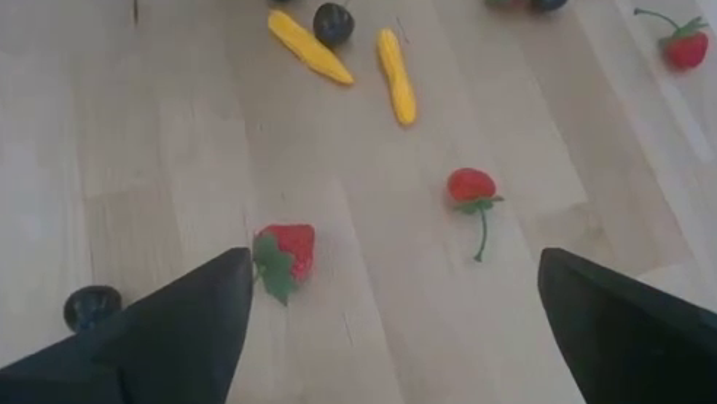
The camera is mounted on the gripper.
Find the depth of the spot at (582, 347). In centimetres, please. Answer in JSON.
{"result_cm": 9.1}

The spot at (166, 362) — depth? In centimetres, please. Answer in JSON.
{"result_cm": 6.7}

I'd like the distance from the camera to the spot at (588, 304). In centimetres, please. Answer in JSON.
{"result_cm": 8.8}

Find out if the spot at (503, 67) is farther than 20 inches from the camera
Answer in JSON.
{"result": false}

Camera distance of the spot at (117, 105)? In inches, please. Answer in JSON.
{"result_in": 11.1}

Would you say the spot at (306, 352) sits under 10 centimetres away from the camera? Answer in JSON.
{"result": false}

